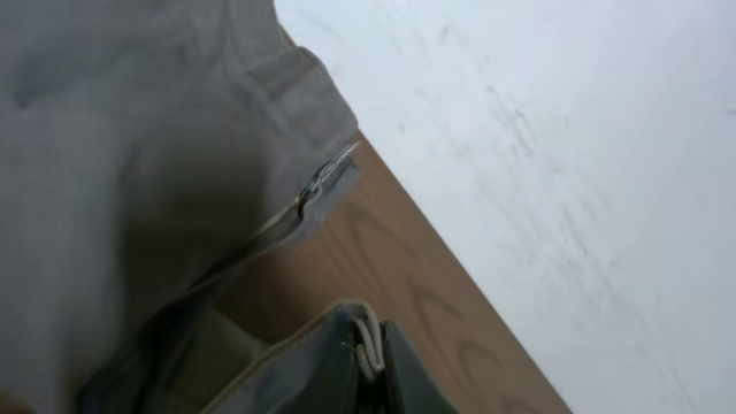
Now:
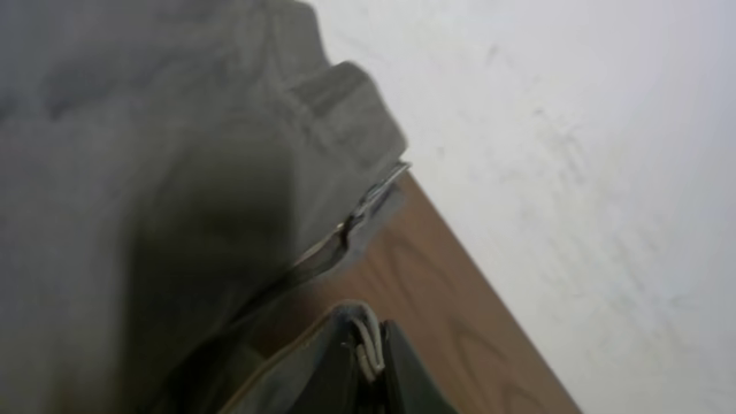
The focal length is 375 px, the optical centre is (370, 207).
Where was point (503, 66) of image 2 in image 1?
[456, 45]
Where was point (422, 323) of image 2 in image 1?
[383, 288]
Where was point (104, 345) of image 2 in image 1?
[75, 302]
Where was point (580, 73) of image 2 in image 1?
[526, 52]
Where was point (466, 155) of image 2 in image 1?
[425, 131]
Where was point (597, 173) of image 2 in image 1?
[544, 146]
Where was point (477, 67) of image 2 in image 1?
[432, 46]
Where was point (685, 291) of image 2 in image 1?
[623, 254]
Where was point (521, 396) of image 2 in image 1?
[478, 352]
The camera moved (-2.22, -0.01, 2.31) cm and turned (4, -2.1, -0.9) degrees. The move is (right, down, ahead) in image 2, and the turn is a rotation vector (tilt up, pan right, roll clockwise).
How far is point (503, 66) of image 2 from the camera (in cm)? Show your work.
Match in image 1: (456, 45)
Lens distortion: small
Without the rotation = (456, 45) rotated by (-4, 2.1, 0.9) degrees = (470, 75)
Parallax in x = 470 - 503 = -33 px
Pixels from centre = 470 - 370 = 100 px
Depth = (focal length * move right - pixels from centre * move ahead) / parallax = (375 * (-2.22) - 100 * 2.31) / (-33) = (-832.5 - 231) / (-33) = -1063.5 / (-33) = 32.2 cm
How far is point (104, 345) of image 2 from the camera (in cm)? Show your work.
Match in image 1: (75, 302)
Lens distortion: small
Without the rotation = (75, 302) rotated by (-4, 2.1, 0.9) degrees = (90, 323)
Parallax in y = 323 - 345 = -22 px
Pixels from centre = 323 - 207 = 116 px
Depth = (focal length * move down - pixels from centre * move ahead) / parallax = (375 * (-0.01) - 116 * 2.31) / (-22) = (-3.75 - 267.96) / (-22) = -271.71 / (-22) = 12.4 cm
